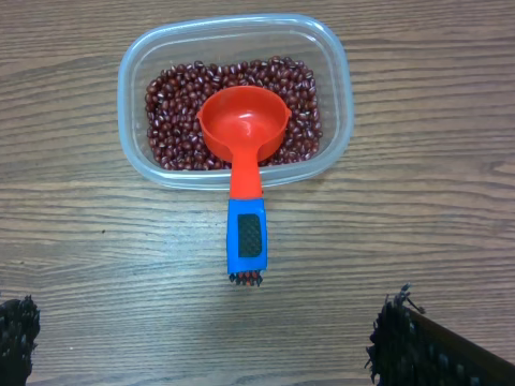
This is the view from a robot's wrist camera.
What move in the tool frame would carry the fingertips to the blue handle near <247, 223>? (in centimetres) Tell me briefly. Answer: Move the gripper 2.1cm to the right, 3.0cm down and 10.5cm forward.
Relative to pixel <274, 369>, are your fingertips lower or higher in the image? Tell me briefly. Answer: The fingertips are higher in the image.
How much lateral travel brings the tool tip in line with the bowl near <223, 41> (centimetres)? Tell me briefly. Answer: Something like 0.9cm to the right.
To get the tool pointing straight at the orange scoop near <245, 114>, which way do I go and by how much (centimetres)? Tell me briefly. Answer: Correction is 2.7cm to the right and 1.1cm up.
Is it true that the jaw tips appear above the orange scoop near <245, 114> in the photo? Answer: No.
